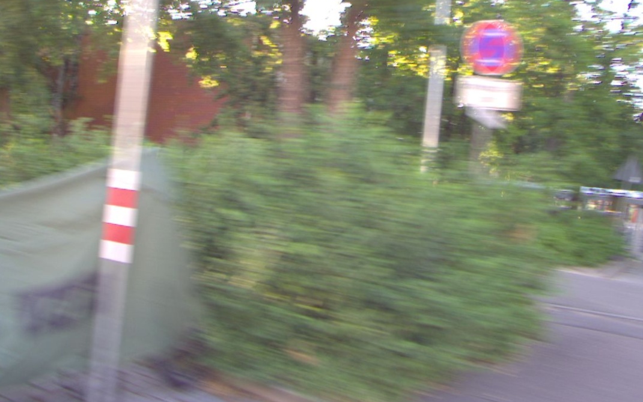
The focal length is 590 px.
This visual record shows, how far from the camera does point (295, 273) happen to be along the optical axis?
173 inches

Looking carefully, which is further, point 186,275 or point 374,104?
point 374,104

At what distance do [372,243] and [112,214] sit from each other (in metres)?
1.79

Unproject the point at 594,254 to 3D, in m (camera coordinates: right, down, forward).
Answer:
(6.66, 1.26, 14.63)

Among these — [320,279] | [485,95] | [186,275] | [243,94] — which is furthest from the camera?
[243,94]

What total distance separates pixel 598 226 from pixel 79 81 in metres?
29.3

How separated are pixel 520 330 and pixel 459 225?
3.95 feet

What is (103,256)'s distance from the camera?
3349 mm

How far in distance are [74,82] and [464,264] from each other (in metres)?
29.2

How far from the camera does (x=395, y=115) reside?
21.4 metres

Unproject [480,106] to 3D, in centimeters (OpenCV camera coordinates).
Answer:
(175, -100, 660)

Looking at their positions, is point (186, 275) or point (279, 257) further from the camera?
point (279, 257)

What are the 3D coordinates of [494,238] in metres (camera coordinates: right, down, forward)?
(1.71, 0.36, 5.90)

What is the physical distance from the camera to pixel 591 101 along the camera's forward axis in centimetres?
1571

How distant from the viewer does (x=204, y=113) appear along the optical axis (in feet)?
96.4

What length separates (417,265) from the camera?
481 centimetres

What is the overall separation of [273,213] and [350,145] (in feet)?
3.41

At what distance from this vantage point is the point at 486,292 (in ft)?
17.2

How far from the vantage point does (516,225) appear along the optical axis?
5.90 metres

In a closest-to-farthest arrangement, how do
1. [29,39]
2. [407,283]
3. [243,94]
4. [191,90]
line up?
[407,283]
[29,39]
[243,94]
[191,90]

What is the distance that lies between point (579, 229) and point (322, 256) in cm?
1271

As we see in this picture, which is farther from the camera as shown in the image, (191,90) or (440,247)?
(191,90)

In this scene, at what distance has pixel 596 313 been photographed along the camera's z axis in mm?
8499
